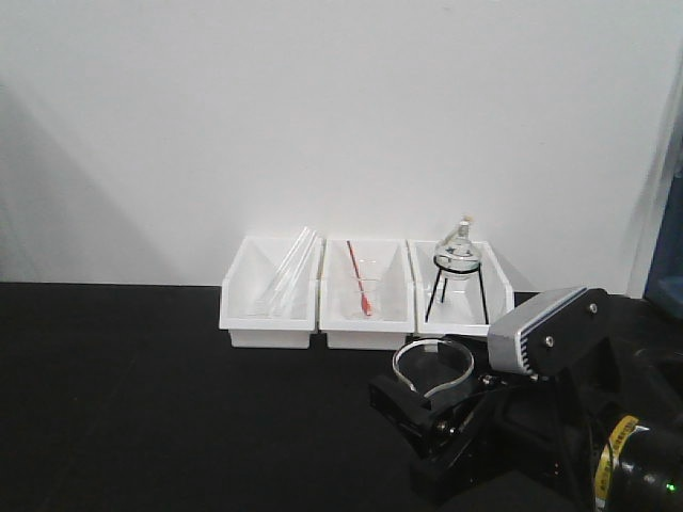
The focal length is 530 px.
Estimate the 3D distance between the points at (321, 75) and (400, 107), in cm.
14.8
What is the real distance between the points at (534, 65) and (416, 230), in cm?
35.3
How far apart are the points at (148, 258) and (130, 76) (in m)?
0.35
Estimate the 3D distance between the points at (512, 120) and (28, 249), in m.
0.97
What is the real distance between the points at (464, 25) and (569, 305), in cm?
72.4
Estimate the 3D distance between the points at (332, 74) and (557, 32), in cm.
38.0
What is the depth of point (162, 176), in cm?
98.9
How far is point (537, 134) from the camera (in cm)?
94.4
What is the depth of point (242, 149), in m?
0.96
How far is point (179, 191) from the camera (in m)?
1.00
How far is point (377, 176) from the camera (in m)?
0.97
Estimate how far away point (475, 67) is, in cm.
89.7
